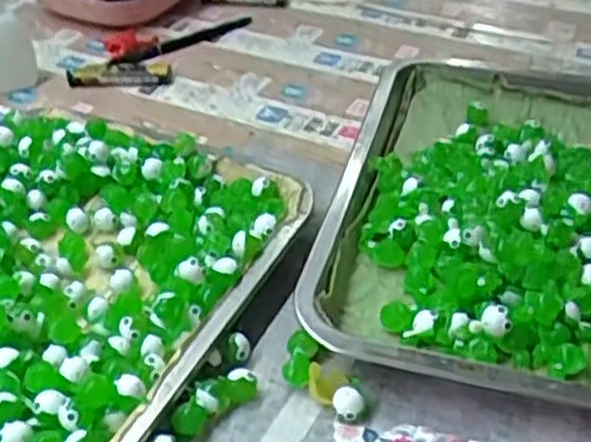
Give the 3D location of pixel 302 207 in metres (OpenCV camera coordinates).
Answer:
(0.004, -0.008, 0.469)

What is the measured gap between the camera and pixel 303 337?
0.403 metres

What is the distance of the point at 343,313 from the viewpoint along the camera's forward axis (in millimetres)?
425

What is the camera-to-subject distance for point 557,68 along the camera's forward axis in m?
0.594

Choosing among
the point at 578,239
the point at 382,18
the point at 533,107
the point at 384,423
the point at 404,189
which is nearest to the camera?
the point at 384,423

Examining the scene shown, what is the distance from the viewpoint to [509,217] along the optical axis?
439 millimetres

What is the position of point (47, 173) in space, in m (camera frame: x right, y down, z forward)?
(-0.153, -0.030, 0.499)

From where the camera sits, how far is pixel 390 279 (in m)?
0.444

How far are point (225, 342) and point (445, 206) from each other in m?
0.157

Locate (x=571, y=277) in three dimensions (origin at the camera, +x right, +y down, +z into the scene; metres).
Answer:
(0.142, 0.029, 0.423)

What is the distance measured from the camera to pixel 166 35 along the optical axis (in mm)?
678

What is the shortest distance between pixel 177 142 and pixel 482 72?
8.46 inches

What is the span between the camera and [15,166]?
0.500 m

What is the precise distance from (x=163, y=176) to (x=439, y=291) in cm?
18.2

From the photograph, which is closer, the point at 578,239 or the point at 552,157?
the point at 578,239

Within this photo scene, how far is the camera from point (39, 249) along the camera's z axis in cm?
46.6

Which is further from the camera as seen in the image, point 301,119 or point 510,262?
point 301,119

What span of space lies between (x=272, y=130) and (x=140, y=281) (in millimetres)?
163

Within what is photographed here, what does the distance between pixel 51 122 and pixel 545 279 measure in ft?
1.086

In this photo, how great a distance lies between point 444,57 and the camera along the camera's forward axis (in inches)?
23.11

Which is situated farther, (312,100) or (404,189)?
(312,100)

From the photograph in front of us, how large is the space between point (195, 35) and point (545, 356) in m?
0.412

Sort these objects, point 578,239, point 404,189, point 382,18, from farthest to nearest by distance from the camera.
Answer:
point 382,18
point 404,189
point 578,239
